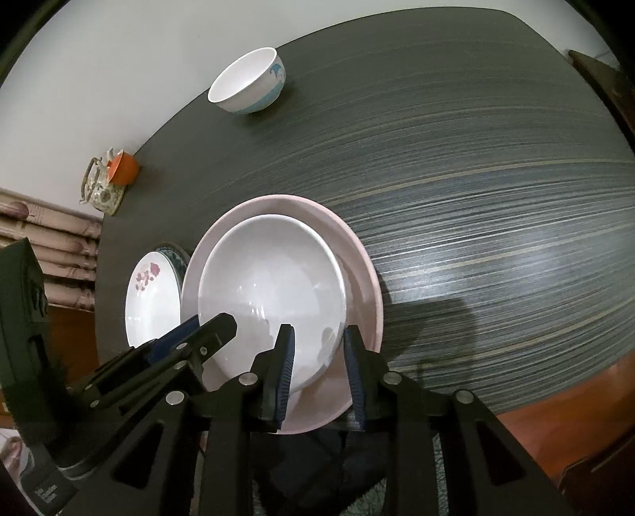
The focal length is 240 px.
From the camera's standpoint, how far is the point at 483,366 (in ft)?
0.468

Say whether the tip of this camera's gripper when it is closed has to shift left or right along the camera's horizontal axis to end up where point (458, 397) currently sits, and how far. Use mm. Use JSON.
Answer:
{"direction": "right", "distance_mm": 44}

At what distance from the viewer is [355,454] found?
17.3 cm

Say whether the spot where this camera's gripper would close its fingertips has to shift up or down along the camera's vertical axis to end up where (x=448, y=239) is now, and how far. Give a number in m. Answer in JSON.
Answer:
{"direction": "up", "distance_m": 0.060}

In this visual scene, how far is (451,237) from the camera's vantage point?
0.551ft

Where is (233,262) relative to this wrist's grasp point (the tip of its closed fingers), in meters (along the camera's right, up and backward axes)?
(-0.062, 0.041, -0.038)

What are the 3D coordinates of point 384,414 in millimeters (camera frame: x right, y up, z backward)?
(20, -44, -63)

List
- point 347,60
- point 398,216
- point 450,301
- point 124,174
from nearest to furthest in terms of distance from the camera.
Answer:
1. point 450,301
2. point 398,216
3. point 347,60
4. point 124,174

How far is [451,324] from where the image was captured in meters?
0.159

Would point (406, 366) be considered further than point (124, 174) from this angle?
No

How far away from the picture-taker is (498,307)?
14.6 cm

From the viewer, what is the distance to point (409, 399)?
63 millimetres

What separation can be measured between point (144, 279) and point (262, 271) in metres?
0.239

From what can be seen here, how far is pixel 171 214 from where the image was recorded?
0.327 meters

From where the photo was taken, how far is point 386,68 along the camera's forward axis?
0.707ft

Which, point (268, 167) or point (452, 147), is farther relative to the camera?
point (268, 167)

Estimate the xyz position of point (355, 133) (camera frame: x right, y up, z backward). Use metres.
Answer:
(0.037, 0.135, -0.216)

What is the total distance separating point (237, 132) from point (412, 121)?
233mm

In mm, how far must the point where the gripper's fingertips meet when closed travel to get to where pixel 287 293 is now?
48

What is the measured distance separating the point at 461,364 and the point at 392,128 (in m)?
0.217

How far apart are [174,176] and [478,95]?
1.495ft

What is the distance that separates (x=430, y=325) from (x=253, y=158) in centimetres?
25.8

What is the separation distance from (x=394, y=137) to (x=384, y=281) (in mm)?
136

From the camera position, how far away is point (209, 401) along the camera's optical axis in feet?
0.219

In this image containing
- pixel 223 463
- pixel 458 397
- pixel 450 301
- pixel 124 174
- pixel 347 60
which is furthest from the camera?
pixel 124 174

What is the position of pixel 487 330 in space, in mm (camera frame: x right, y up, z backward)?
(126, -46, -146)

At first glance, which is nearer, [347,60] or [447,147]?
[447,147]
